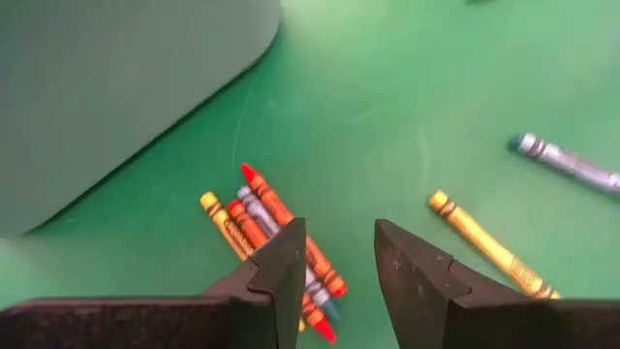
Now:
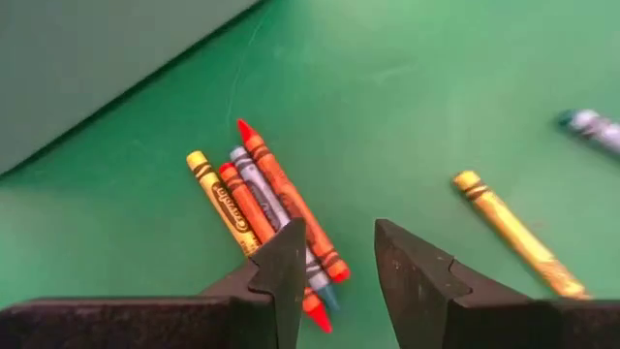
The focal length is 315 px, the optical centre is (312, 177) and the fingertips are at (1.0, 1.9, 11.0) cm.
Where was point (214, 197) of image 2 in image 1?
[226, 231]
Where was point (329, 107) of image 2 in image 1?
[319, 147]
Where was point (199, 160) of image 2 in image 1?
[210, 200]
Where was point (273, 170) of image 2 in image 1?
[275, 204]
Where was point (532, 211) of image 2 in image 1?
[497, 224]
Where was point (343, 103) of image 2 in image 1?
[330, 143]
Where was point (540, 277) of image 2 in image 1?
[511, 281]
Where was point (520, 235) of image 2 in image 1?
[488, 245]
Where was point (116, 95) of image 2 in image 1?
[138, 150]
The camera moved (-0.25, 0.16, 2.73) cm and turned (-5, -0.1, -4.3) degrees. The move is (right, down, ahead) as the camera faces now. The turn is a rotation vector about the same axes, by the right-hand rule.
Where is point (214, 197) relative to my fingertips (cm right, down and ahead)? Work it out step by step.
In image 1: (226, 231)
Lens distortion: small
With the camera's turn undone = (226, 231) rotated by (5, 0.1, 4.3) degrees = (225, 197)
Parallax in x = 225 − 214 = 11 px
Pixels from centre = 225 − 312 = -87 px
Depth = (focal length × move right − pixels from centre × move ahead) ÷ parallax = (315 × (-0.25) − (-87) × 2.73) ÷ 11 = (-78.75 − (-237.51)) ÷ 11 = 158.76 ÷ 11 = 14.4 cm
Right of the camera = (x − centre x) × depth ÷ focal length = (214 − 312) × 14.4 ÷ 315 = -4.5 cm
Down from the camera = (y − centre y) × depth ÷ focal length = (197 − 177) × 14.4 ÷ 315 = 0.9 cm
Offset = (right, down, depth) − fingertips = (-4.5, 0.9, 14.4) − (1.0, 1.9, 11.0) = (-5.5, -1.0, 3.4) cm
Between the fingers? no
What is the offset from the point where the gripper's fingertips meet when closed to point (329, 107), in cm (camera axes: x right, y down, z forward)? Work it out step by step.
In image 1: (319, 147)
Lens distortion: small
With the camera's turn undone = (319, 147) rotated by (5, 0.1, 4.3) degrees = (323, 120)
Parallax in y = 120 − 107 = 13 px
Pixels from centre = 120 − 177 = -57 px
Depth = (focal length × move down − pixels from centre × move ahead) ÷ parallax = (315 × 0.16 − (-57) × 2.73) ÷ 13 = (50.4 − (-155.61)) ÷ 13 = 206.01 ÷ 13 = 15.8 cm
Right of the camera = (x − centre x) × depth ÷ focal length = (329 − 312) × 15.8 ÷ 315 = 0.9 cm
Down from the camera = (y − centre y) × depth ÷ focal length = (107 − 177) × 15.8 ÷ 315 = -3.5 cm
Offset = (right, down, depth) − fingertips = (0.9, -3.5, 15.8) − (1.0, 1.9, 11.0) = (-0.1, -5.4, 4.8) cm
Between the fingers? no
